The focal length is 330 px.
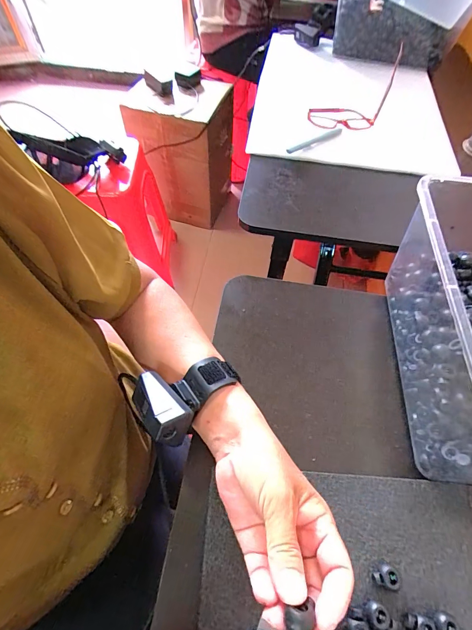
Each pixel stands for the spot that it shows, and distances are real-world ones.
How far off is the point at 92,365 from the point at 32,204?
0.469 feet

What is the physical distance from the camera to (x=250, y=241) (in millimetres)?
1490

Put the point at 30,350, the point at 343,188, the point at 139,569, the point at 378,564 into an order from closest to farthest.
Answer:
the point at 30,350
the point at 378,564
the point at 139,569
the point at 343,188

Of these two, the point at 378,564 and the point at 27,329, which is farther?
the point at 378,564

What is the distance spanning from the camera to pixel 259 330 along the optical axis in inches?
15.95

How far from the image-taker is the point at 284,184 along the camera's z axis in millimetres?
552

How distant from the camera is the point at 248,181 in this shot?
1.797 feet

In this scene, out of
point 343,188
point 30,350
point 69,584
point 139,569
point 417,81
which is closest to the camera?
point 30,350

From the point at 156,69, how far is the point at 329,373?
2159 mm

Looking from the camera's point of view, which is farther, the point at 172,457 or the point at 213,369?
the point at 172,457

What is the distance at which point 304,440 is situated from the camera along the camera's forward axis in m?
0.338

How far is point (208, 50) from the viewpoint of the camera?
1.251m

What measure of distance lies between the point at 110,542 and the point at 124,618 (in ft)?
0.266

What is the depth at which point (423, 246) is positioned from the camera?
0.402 meters

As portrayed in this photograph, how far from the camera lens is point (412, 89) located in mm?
731

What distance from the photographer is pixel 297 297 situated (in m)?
0.431

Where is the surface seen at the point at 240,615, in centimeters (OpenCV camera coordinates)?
(0.3, 23.3, 25.5)

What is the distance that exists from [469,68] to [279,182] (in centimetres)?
65.5

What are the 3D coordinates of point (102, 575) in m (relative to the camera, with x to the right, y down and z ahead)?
(-0.156, 0.305, 0.384)

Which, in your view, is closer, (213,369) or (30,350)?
(30,350)

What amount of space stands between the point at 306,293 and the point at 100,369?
0.872 feet

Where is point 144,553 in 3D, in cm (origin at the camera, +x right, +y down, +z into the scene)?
(-11.3, 29.3, 40.4)

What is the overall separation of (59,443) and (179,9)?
2113 mm
